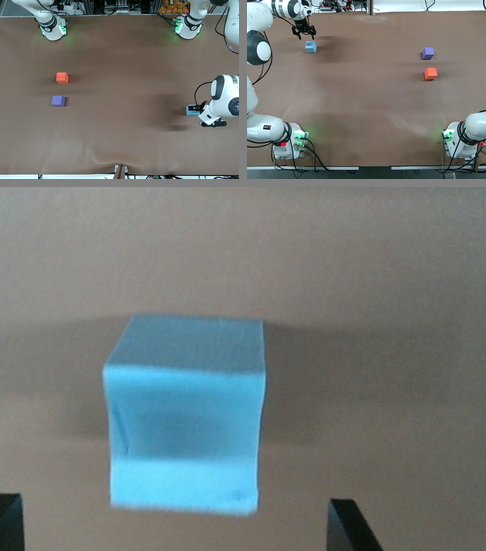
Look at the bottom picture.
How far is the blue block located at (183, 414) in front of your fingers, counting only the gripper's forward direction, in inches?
0.8

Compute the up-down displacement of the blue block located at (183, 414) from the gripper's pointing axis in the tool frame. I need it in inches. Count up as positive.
+1.3

